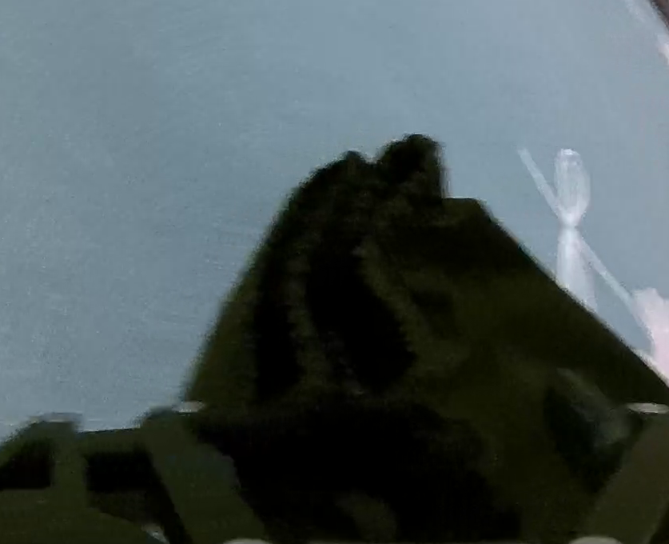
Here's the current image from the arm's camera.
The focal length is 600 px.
Let me know the depth of pixel [54, 358]. I need it in meters. Answer: 0.114
distance from camera to pixel [577, 154] (meters)? Answer: 0.316
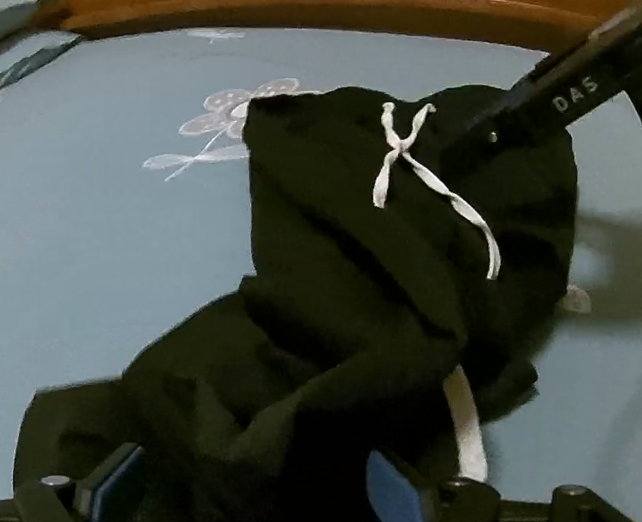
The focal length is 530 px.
Let me know the depth of pixel [76, 93]. I need it in meters. Answer: 0.738
distance from camera to pixel [211, 133] (meters)? Answer: 0.551
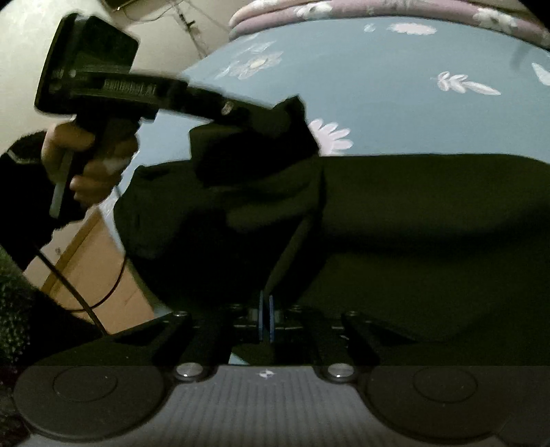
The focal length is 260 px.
Let me know the depth of pixel [343, 64]. I need it in meters. Answer: 0.418
distance from camera to pixel [419, 90] (meters)? Answer: 0.290
